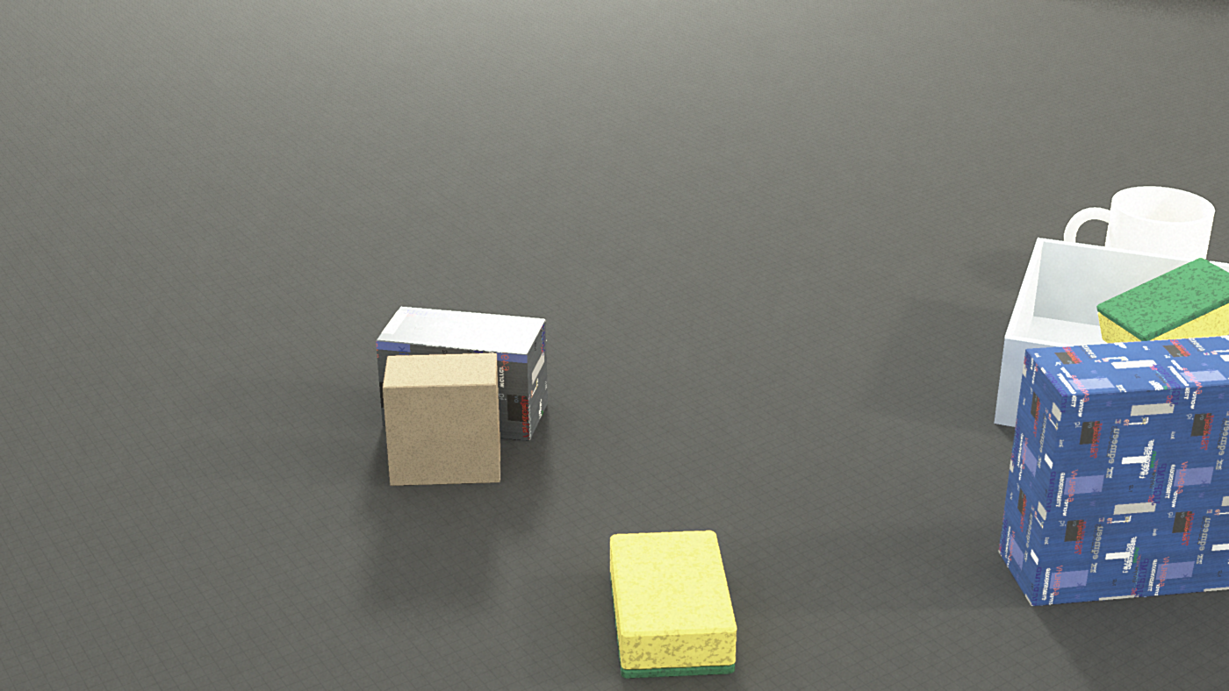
Prompt: In this picture, how far from the camera is the spot at pixel column 581, row 459? Report lengths in meters. Reply in plain English.
Response: The spot at pixel column 581, row 459 has a depth from the camera of 1.195 m.

Prompt: Is it the spot at pixel column 115, row 249 or the sponge located at column 1170, row 306 that's farther from the camera? Reply in plain English.
Response: Out of the spot at pixel column 115, row 249 and the sponge located at column 1170, row 306, the one further from the camera is the spot at pixel column 115, row 249.

Prompt: From the box located at column 442, row 419, how far is the sponge located at column 1170, row 306? Report lengths in meters. Reply in plain English.
Response: The box located at column 442, row 419 and the sponge located at column 1170, row 306 sit about 0.562 m from each other.

Prompt: From the spot at pixel column 410, row 607, how far is the spot at pixel column 700, row 588? Report lengths in meters. Reply in plain English.
Response: The Euclidean distance from the spot at pixel column 410, row 607 to the spot at pixel column 700, row 588 measures 0.191 m.

Prompt: Which one is more distant from the lens: the spot at pixel column 12, row 224 or the spot at pixel column 700, row 588? Reply in plain English.
Response: Of the spot at pixel column 12, row 224 and the spot at pixel column 700, row 588, the more distant from the viewpoint is the spot at pixel column 12, row 224.

Prompt: between the box located at column 442, row 419 and the spot at pixel column 762, row 317 which is further from camera
Reply in plain English.
Response: Ranking the box located at column 442, row 419 and the spot at pixel column 762, row 317 by depth, the farther comes out as the spot at pixel column 762, row 317.

Prompt: Depth to the spot at pixel column 410, row 607, please. Report lengths in meters. Reply in plain English.
Response: Looking through the camera, the spot at pixel column 410, row 607 is about 1.034 m away.

